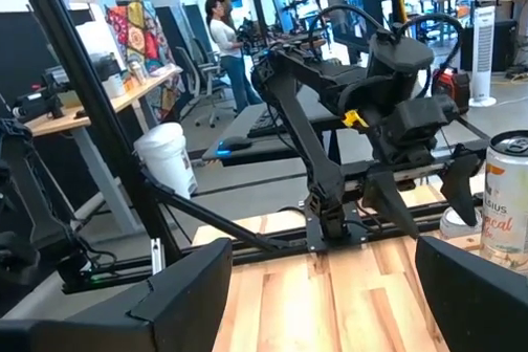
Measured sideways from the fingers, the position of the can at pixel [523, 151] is 19.4 centimetres right.
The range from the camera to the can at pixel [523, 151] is 30.0 centimetres.
